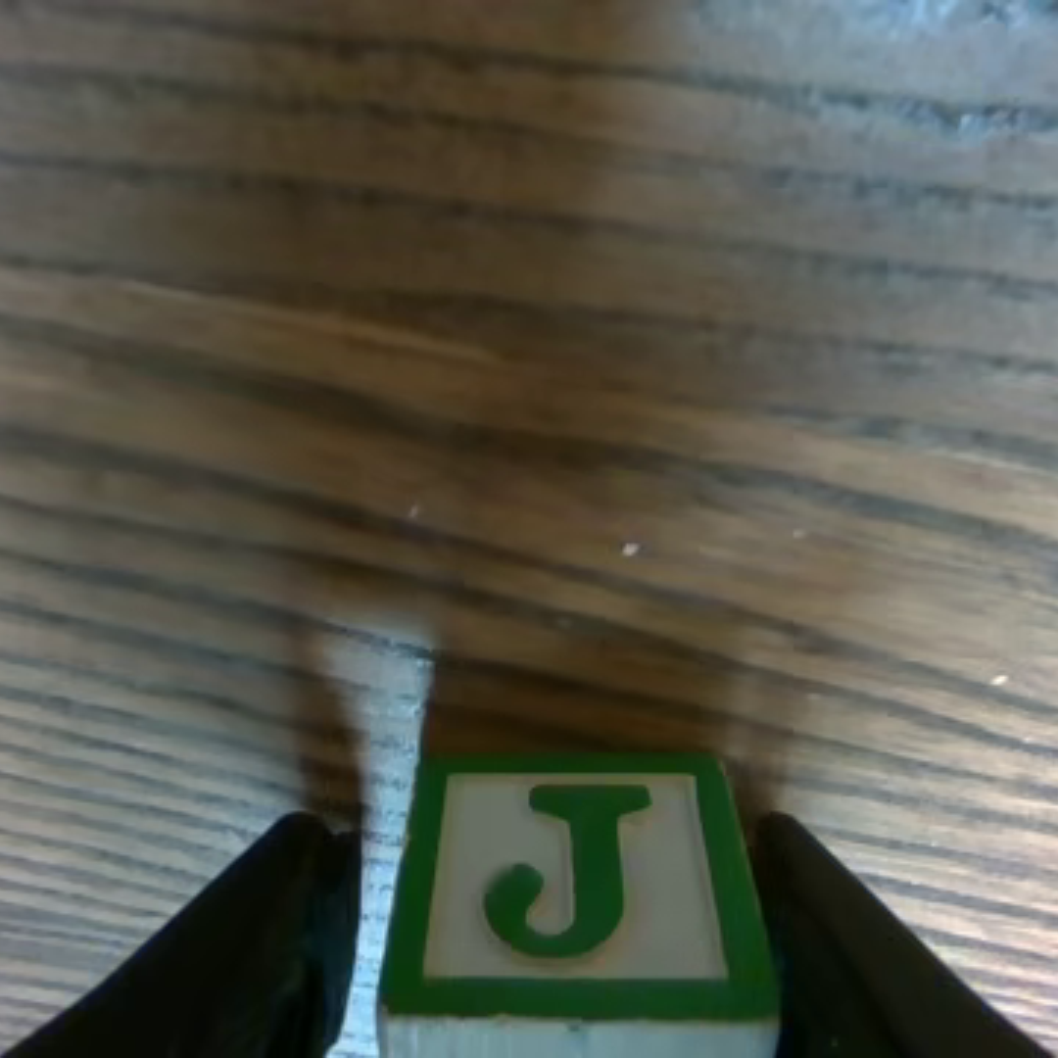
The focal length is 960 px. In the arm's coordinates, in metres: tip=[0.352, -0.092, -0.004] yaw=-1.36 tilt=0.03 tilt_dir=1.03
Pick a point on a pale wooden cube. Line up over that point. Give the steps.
Pale wooden cube: at (580, 930)
Where the gripper would land: (506, 835)
Error right in the picture ≈ 0.006 m
Error up in the picture ≈ 0.010 m (as if seen from straight overhead; perspective puts the point's pixel below the landing spot)
Picture right, in the arm's axes = (cos(yaw), sin(yaw)) = (cos(-1.36), sin(-1.36)) = (0.209, -0.978)
Picture up, in the arm's axes = (-sin(yaw), cos(yaw)) = (0.978, 0.209)
Move = error right × picture right + error up × picture up = 0.006 × (0.209, -0.978) + 0.010 × (0.978, 0.209) = (0.011, -0.004) m
New position = tip + move = (0.352, -0.092) + (0.011, -0.004) = (0.363, -0.096) m
Distance to move = √(0.011² + (-0.004)²) = 0.012 m
Already lined up (within 0.02 m)? 0.012 < 0.02, so yes
